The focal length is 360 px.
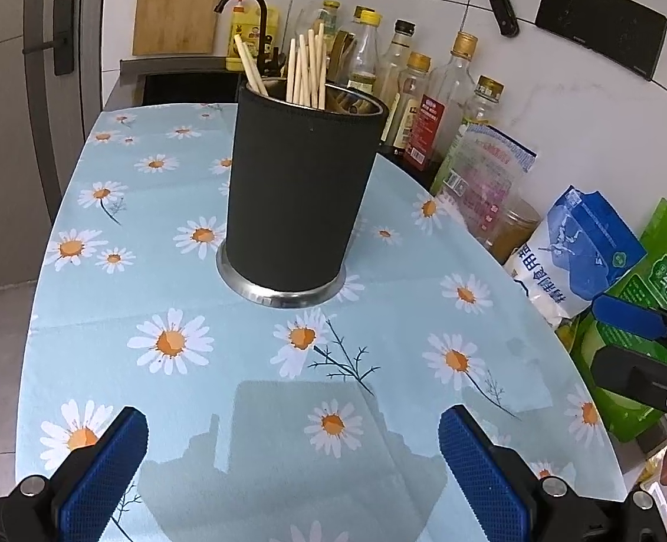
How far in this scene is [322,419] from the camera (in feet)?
0.75

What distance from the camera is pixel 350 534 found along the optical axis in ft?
0.56

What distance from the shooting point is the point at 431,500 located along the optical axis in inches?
7.76

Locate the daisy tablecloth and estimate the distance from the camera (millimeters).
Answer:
(199,397), 216 millimeters

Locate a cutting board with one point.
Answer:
(178, 3)

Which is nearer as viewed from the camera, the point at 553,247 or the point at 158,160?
the point at 553,247

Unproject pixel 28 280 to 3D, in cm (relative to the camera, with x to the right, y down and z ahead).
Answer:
(-133.7, 0.1, 119.1)

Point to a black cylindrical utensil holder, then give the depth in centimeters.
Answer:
(299, 197), 24.1 centimeters

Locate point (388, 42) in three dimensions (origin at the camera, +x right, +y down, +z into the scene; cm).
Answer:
(11.0, -41.7, 56.5)

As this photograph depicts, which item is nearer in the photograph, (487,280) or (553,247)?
(553,247)

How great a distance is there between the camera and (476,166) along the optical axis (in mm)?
396

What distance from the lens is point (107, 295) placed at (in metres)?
0.26

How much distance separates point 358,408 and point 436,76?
1.504ft

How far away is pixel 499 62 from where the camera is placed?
16.27 inches

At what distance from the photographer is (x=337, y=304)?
1.030ft

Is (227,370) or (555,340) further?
(555,340)

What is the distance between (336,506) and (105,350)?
19.2 centimetres

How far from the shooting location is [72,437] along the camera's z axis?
0.542 ft

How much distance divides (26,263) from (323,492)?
5.316ft

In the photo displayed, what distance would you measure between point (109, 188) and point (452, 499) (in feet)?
1.54
